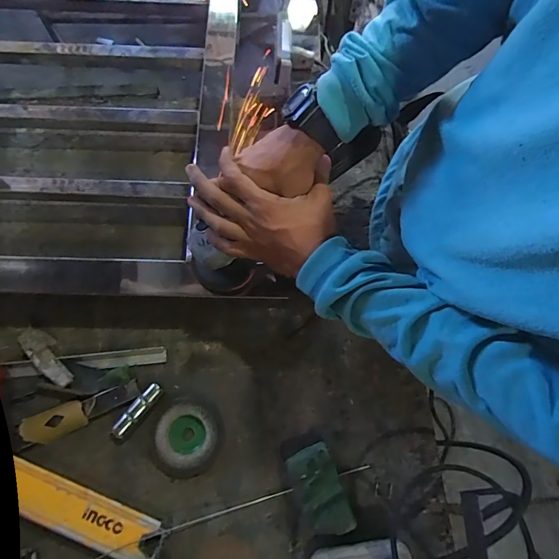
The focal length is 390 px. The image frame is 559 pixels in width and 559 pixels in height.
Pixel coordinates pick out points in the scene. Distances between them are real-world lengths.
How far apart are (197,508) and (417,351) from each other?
0.355 meters

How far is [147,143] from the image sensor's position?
66.6 cm

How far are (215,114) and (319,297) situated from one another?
0.411 meters

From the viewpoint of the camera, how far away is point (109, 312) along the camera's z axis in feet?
1.878

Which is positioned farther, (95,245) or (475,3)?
(95,245)

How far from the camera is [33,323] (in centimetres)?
56.3

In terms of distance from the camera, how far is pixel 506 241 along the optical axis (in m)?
0.244

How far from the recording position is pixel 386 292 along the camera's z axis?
347mm

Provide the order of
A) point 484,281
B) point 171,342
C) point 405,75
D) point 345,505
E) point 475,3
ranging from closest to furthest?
1. point 484,281
2. point 475,3
3. point 405,75
4. point 345,505
5. point 171,342

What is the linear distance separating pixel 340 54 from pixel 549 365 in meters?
0.307

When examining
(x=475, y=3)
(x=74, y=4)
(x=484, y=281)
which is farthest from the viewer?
(x=74, y=4)

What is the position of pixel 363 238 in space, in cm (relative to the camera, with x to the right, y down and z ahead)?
(13.4, -6.5, 62.7)

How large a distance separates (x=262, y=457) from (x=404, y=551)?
193 millimetres

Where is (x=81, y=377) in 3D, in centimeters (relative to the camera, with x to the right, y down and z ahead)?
(-27.0, 13.4, 53.6)

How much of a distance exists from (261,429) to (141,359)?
0.633 ft

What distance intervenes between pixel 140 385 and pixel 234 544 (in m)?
0.234

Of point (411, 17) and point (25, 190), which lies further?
point (25, 190)

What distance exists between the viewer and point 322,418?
1.770ft

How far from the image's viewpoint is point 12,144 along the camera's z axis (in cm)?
65.6

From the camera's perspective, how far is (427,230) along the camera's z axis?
345mm

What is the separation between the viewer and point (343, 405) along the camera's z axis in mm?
548

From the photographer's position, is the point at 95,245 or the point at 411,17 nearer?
the point at 411,17

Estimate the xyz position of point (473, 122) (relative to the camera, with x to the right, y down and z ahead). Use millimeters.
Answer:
(149, -121, 302)
